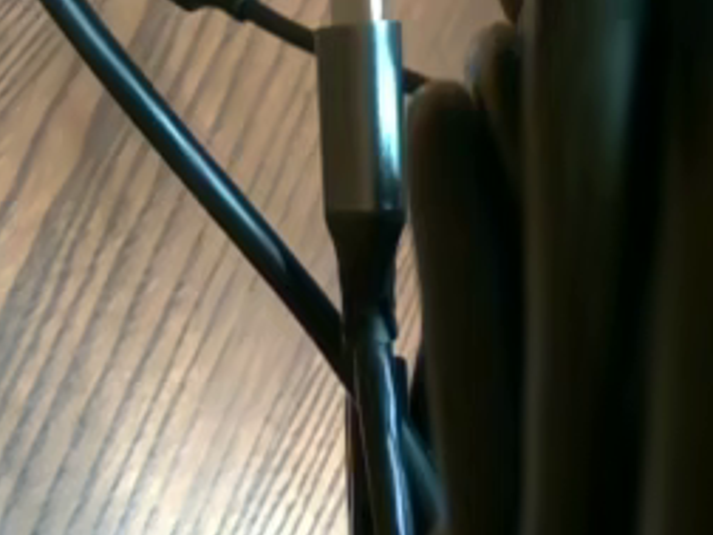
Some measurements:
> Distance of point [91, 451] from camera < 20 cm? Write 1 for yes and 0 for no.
0
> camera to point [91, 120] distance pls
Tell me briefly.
It's about 27.0 cm away.
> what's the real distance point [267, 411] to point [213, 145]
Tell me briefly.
My estimate is 8.5 cm.
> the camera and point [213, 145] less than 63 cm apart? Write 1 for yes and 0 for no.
1
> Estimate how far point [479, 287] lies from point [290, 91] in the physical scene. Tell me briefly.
My estimate is 25.7 cm.
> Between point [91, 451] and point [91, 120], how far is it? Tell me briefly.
They're about 9.4 cm apart.
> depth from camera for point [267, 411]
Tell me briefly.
Looks like 29.0 cm.
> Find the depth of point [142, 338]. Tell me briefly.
Close to 26.8 cm.
